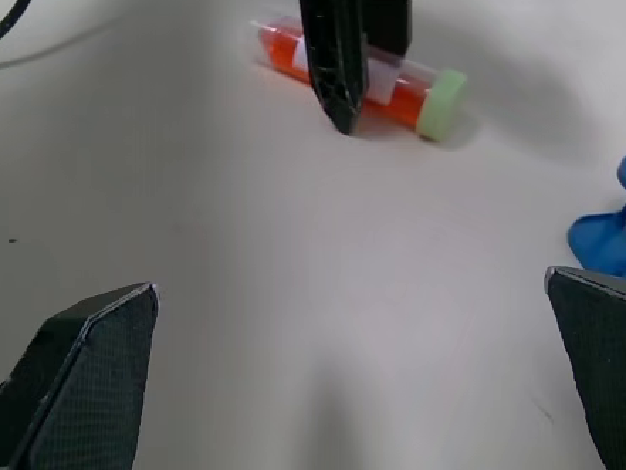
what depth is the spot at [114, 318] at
7.8 cm
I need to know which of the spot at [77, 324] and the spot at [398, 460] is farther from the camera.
the spot at [398, 460]
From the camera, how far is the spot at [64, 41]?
28.6 cm
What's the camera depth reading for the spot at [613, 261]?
23.2 cm
